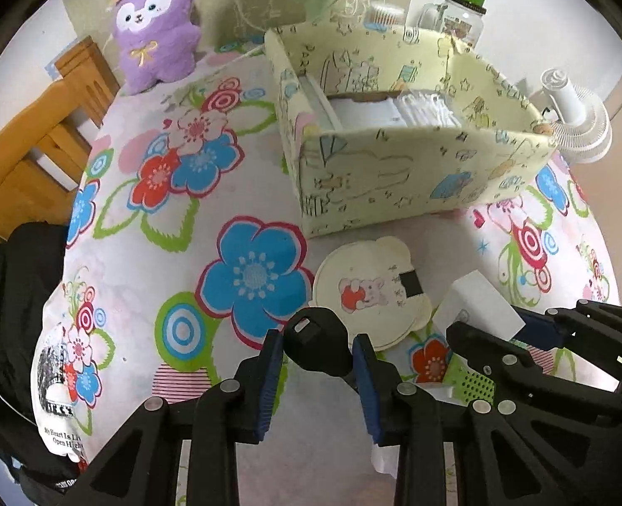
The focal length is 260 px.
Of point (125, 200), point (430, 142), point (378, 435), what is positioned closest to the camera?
point (378, 435)

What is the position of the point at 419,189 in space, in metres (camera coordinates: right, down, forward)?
(0.065, -0.039, 0.142)

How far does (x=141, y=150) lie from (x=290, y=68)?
206mm

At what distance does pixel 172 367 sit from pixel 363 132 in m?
0.184

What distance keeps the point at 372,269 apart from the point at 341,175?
0.073m

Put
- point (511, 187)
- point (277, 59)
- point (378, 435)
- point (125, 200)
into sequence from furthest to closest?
point (125, 200) → point (511, 187) → point (277, 59) → point (378, 435)

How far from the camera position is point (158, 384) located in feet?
0.472

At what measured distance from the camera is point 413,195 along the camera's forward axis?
0.148 m

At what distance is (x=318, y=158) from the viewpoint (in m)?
0.105

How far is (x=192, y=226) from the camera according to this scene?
0.613ft

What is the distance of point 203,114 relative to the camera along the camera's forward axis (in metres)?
0.238

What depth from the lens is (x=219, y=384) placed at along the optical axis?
74 millimetres

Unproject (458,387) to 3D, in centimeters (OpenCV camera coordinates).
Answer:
(10.1, 9.0, 13.6)

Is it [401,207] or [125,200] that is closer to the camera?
[401,207]

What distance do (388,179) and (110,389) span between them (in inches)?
9.91

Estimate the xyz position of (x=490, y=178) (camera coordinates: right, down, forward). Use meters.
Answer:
(0.123, -0.054, 0.141)

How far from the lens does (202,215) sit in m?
0.190

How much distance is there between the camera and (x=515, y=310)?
105mm

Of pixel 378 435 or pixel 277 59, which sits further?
pixel 277 59

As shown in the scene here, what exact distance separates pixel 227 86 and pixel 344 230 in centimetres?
24.3

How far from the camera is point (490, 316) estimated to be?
10.3cm

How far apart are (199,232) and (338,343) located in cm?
13.4

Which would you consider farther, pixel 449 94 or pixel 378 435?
pixel 449 94
